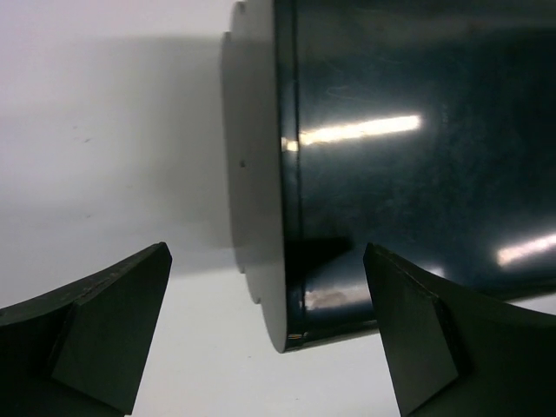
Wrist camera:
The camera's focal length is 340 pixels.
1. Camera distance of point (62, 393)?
Around 0.08 m.
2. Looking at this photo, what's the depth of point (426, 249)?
Around 0.17 m.
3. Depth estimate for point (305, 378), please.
Around 0.38 m.
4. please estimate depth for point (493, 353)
Around 0.06 m.
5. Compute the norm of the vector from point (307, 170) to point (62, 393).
Around 0.11 m.
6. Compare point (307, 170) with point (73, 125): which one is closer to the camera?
Point (307, 170).
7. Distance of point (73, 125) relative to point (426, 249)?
Around 0.28 m.
